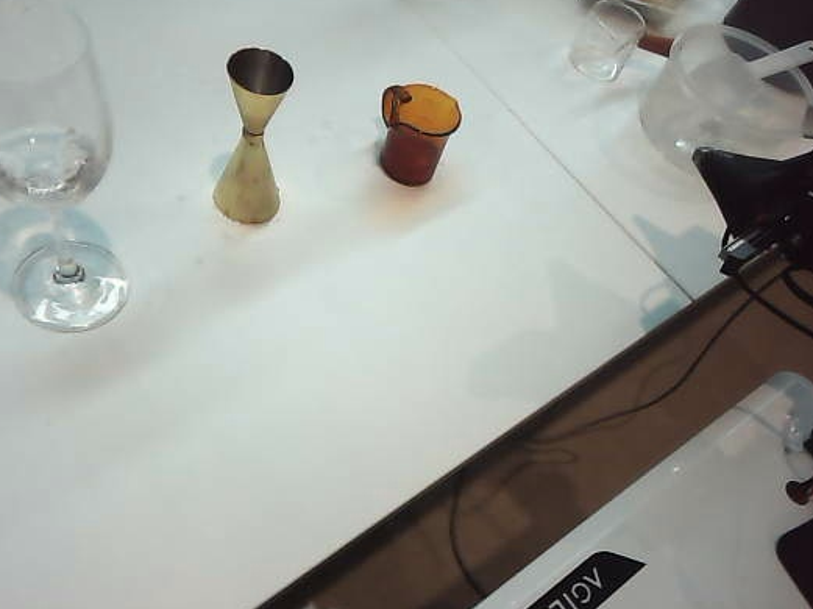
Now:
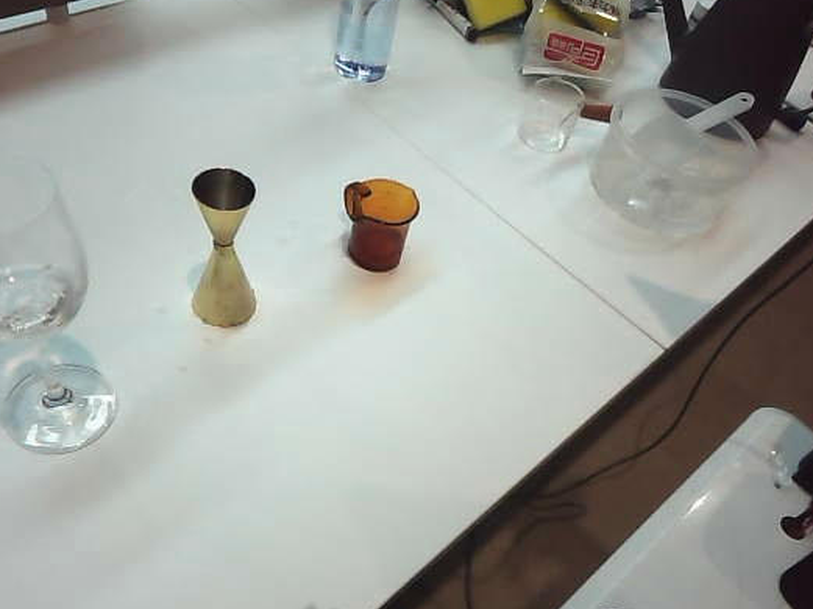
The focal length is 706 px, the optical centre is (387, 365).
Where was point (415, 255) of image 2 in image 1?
[449, 173]
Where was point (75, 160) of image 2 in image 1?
[103, 28]
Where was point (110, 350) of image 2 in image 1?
[125, 233]
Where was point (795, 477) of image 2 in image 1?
[806, 443]
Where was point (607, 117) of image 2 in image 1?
[666, 51]
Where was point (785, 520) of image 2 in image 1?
[790, 485]
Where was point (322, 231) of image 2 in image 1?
[355, 135]
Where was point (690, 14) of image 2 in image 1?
out of view
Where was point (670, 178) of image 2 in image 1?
[722, 123]
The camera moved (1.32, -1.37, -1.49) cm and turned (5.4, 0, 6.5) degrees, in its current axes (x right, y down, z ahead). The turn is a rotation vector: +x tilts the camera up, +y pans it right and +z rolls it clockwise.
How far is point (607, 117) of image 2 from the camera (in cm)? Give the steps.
In image 1: (666, 51)
Lens distortion: small
Corrected for the turn = (666, 51) rotated by (-5.4, 0, -6.5) degrees = (623, 100)
Disparity in y = 100 − 117 = -17 px
Pixels from centre = 100 − 365 = -265 px
Depth = (focal length × move down − pixels from centre × move ahead) / disparity = (706 × (-1.37) − (-265) × (-1.49)) / (-17) = (-967.22 − 394.85) / (-17) = -1362.07 / (-17) = 80.1 cm
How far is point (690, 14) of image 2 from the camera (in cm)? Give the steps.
In image 1: out of view, so can't triangulate
Depth ≈ 99.0 cm
